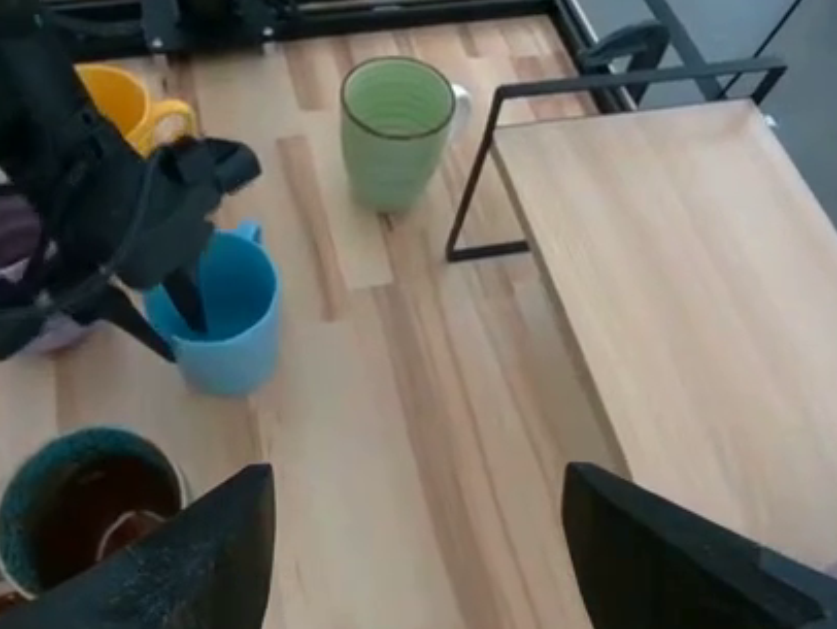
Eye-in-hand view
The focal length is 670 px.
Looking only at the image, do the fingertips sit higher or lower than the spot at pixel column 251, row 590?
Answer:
higher
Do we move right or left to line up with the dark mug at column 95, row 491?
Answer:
left
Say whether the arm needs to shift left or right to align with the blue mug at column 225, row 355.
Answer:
left
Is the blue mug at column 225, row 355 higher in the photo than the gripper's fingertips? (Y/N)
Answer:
Y
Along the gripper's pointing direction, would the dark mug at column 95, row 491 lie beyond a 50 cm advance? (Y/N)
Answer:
N
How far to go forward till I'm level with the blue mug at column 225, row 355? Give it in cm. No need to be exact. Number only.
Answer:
32
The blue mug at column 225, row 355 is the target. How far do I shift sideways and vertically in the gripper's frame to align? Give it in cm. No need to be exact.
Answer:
left by 10, then down by 9
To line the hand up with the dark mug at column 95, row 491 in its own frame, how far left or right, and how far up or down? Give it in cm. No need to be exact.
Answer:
left by 18, then down by 16
